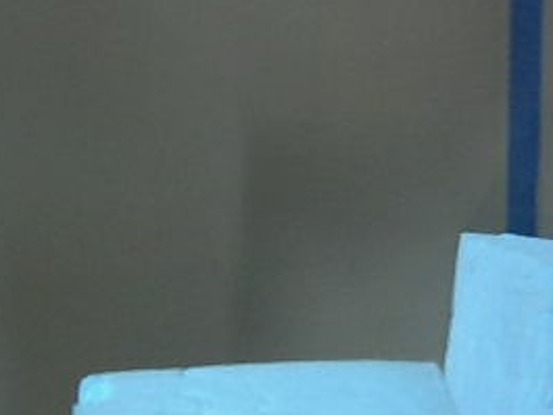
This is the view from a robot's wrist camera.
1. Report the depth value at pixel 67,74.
Pixel 67,74 sits about 27.6 centimeters away.
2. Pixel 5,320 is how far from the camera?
Close to 28.1 centimeters.
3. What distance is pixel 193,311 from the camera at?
Pixel 193,311 sits about 28.8 centimeters away.
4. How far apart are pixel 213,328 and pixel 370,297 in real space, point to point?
The distance is about 4.8 centimeters.
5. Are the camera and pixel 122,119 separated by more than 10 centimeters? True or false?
true
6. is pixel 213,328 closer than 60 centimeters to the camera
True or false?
true
